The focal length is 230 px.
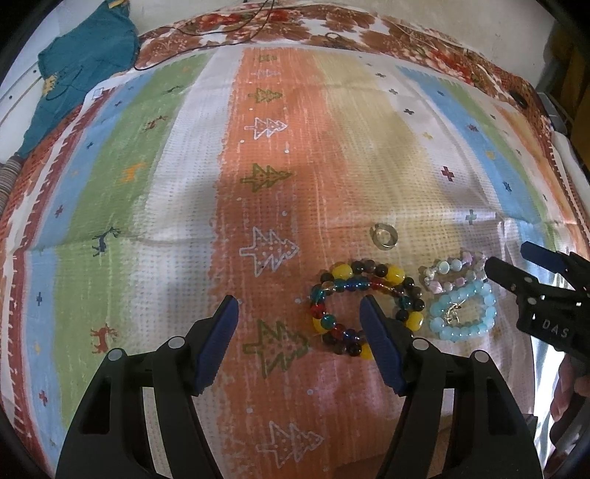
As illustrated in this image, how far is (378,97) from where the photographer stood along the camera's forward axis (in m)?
0.25

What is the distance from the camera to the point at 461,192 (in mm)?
184

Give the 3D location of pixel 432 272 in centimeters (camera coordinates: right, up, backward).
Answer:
(10.2, -2.2, -15.1)

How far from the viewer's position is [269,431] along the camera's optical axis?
0.330 feet

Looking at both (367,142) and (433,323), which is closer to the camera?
(433,323)

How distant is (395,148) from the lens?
0.660ft

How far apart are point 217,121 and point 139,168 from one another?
0.09 meters

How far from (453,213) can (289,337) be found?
0.572 ft

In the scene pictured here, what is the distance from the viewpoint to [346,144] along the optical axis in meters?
0.20

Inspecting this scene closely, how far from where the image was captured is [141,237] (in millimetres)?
143

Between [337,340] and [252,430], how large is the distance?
8.0 cm

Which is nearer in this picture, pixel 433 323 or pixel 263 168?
pixel 433 323

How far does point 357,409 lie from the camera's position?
11.3 centimetres

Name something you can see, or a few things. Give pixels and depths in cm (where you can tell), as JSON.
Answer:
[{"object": "multicoloured bracelet", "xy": [363, 283]}, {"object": "striped cloth", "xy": [184, 165], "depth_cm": 17.5}, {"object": "red-brown floral sheet", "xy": [295, 26]}, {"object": "small metal ring", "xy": [384, 235]}, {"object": "pastel pink-and-white bracelet", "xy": [455, 271]}, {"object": "teal garment", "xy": [85, 62]}]

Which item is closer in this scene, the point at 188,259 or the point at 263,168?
the point at 188,259

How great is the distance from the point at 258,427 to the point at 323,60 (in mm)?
465

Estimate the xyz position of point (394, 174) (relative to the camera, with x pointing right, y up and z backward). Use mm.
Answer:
(86, 62, -185)

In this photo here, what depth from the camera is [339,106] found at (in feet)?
0.74
